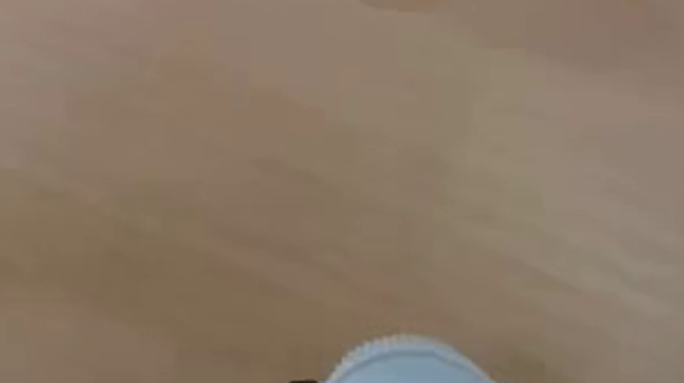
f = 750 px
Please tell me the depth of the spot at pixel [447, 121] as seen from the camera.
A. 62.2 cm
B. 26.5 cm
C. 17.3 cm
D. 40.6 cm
C.
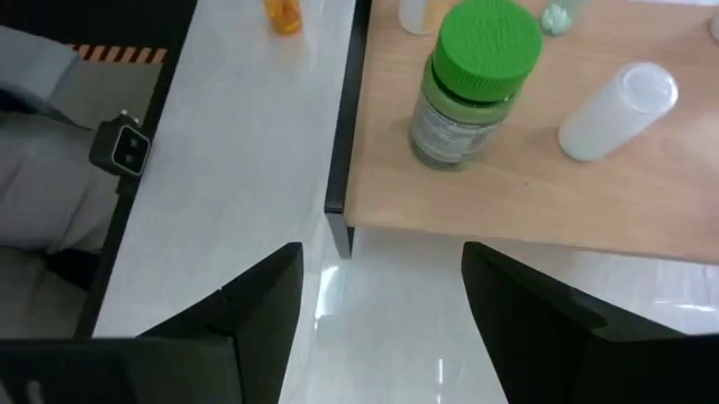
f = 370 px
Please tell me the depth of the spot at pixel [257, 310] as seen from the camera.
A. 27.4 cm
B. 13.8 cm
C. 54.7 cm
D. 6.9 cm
D.
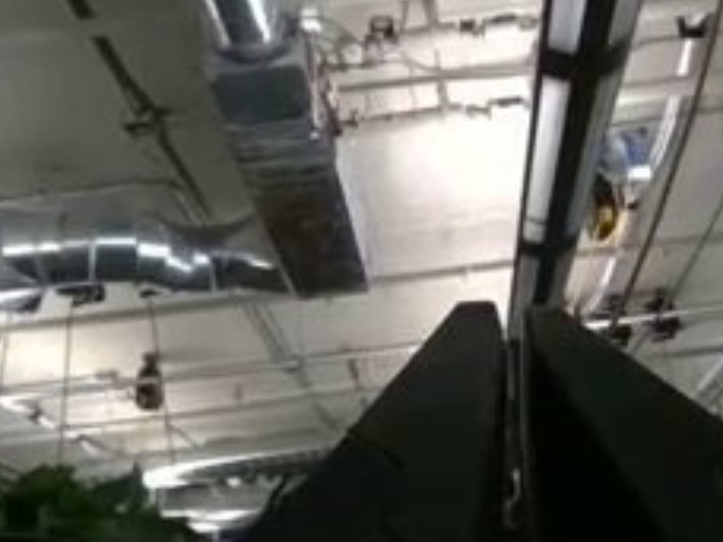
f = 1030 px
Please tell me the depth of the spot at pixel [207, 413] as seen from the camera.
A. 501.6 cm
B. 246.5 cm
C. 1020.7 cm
A.
